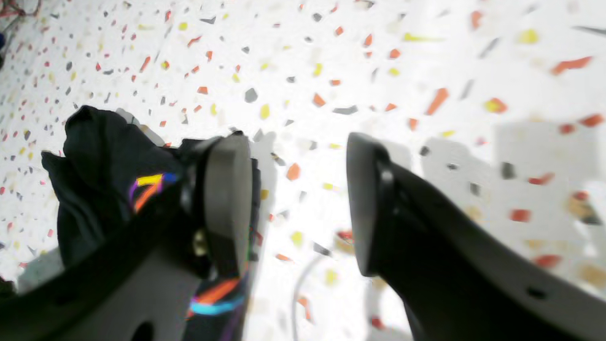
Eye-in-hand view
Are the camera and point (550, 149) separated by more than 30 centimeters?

No

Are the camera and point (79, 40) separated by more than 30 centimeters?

Yes

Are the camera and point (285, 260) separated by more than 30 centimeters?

No

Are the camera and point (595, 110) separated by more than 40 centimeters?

No

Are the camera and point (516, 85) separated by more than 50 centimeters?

No

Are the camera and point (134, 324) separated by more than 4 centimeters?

Yes

